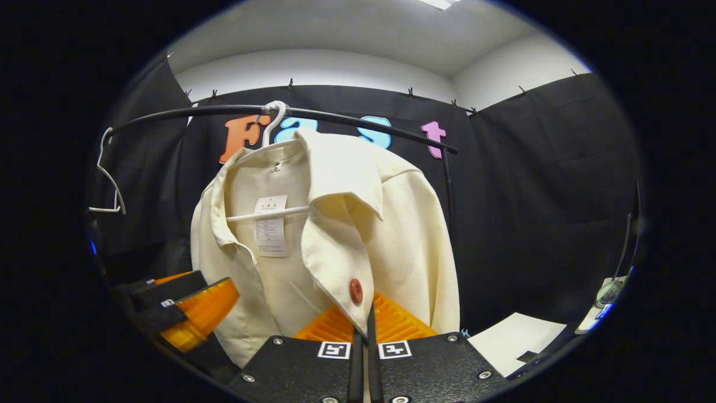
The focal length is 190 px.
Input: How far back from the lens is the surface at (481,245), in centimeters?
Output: 108 centimeters.
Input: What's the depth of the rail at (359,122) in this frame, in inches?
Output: 13 inches.
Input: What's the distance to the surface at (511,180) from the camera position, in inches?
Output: 37 inches.
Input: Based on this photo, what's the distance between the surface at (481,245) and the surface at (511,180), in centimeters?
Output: 54 centimeters.
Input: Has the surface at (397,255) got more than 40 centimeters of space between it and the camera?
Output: No.
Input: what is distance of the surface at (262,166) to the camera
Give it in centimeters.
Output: 26 centimeters.
